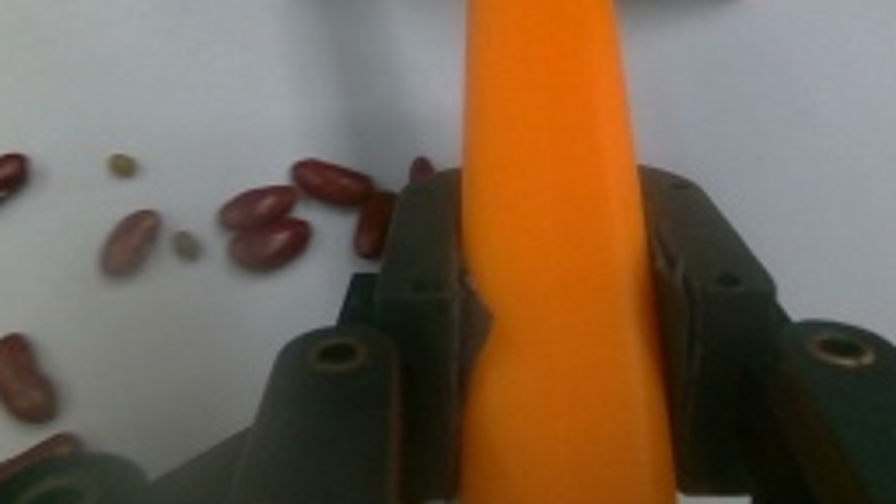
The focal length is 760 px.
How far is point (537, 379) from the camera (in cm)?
7.7
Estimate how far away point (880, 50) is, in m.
0.21
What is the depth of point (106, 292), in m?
0.14
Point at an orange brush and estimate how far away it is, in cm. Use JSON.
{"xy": [544, 204], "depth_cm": 8.5}
